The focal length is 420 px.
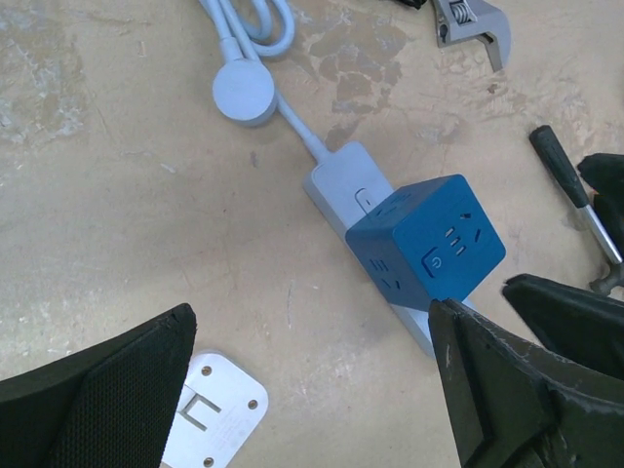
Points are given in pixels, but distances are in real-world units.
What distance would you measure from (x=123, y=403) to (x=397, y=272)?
0.536 feet

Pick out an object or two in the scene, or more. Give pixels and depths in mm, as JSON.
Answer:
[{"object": "cube", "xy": [424, 252], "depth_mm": 218}, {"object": "white plate", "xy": [214, 419], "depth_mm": 250}, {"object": "hammer", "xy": [575, 200], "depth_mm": 359}]

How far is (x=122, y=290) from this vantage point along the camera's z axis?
0.829ft

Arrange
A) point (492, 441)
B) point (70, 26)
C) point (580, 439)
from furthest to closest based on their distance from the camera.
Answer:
point (70, 26) → point (492, 441) → point (580, 439)

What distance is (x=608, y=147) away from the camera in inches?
15.49

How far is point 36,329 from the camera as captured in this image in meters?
0.238

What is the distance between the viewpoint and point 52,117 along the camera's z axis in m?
0.245

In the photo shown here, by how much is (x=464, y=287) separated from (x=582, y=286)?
0.226 meters

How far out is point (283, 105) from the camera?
0.269 m

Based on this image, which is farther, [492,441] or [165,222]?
[165,222]

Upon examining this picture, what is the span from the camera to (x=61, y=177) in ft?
0.804

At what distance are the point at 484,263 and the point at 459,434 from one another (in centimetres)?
13.5

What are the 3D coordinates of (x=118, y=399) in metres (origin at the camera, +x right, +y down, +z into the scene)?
(-0.042, 0.036, 0.095)

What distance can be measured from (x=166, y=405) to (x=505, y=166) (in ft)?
1.073

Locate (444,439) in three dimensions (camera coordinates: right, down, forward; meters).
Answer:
(0.104, 0.161, 0.319)

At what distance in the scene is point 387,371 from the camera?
1.002ft

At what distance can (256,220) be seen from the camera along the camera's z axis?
0.279m

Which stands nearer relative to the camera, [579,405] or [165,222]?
[579,405]
